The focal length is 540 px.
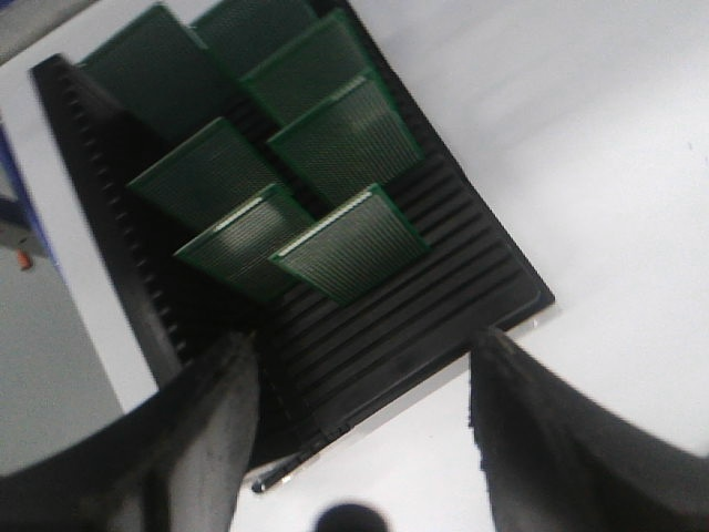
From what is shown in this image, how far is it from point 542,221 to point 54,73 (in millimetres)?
289

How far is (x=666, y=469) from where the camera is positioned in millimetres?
66

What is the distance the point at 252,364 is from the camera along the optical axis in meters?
0.114

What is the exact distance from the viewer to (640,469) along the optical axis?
0.213 feet

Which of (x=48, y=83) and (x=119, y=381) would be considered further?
(x=119, y=381)

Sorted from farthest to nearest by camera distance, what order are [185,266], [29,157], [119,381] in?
[29,157] → [119,381] → [185,266]

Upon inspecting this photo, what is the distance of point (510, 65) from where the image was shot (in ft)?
1.139

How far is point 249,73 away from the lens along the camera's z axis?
27.4cm

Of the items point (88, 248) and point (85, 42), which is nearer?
point (88, 248)

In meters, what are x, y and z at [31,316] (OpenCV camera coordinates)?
(-0.758, 0.175, 1.283)

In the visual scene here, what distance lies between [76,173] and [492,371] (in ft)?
0.847

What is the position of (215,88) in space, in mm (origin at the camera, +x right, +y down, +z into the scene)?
(-86, -95, 337)

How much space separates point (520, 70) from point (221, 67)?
18.4 centimetres

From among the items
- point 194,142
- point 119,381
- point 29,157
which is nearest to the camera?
point 194,142

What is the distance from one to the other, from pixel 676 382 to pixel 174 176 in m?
0.286

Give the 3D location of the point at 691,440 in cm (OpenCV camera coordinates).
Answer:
(17.5, 10.4, 28.5)

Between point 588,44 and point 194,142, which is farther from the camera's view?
point 588,44

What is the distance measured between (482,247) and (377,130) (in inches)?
3.34

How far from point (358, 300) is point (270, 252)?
57 mm

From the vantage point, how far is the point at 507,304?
0.285 m

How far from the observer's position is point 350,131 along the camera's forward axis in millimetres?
279

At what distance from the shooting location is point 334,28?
0.889 feet

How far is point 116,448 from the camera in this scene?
0.236 ft
